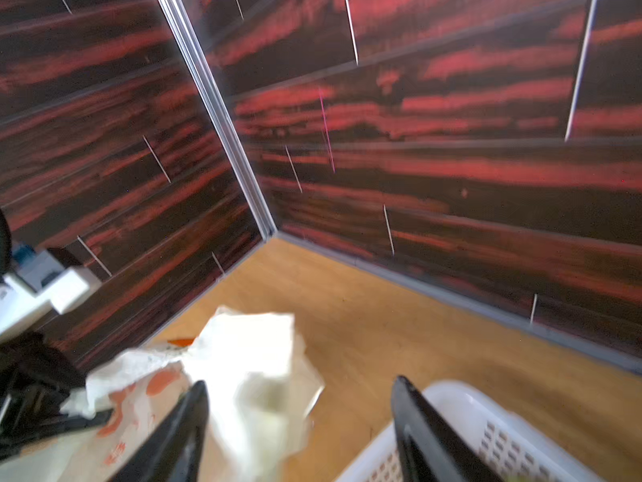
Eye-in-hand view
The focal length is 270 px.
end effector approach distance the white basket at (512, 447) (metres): 0.073
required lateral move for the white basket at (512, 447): right
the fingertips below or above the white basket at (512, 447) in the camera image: above
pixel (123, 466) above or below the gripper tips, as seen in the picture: below
